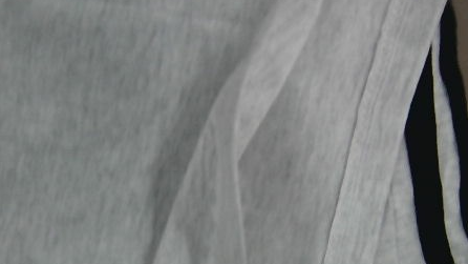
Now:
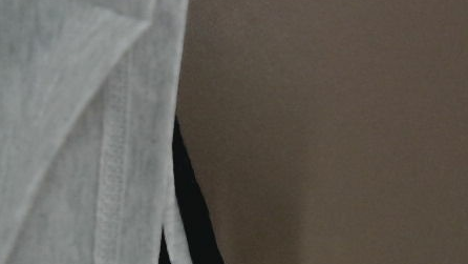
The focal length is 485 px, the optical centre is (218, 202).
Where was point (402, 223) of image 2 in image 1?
out of view
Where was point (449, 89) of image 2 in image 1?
out of view
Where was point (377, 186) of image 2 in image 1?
out of view
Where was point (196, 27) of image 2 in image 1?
out of view
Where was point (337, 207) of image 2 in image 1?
out of view
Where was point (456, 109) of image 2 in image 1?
out of view
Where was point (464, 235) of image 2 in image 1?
out of view
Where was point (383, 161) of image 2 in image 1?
out of view
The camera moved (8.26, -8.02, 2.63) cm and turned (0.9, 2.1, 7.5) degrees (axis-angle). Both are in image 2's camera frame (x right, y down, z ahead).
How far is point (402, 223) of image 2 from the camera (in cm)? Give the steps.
Match in image 1: out of view, so can't triangulate
Estimated depth ~ 18.9 cm
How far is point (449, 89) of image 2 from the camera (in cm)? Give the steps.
Match in image 1: out of view, so can't triangulate
Estimated depth ~ 19.0 cm
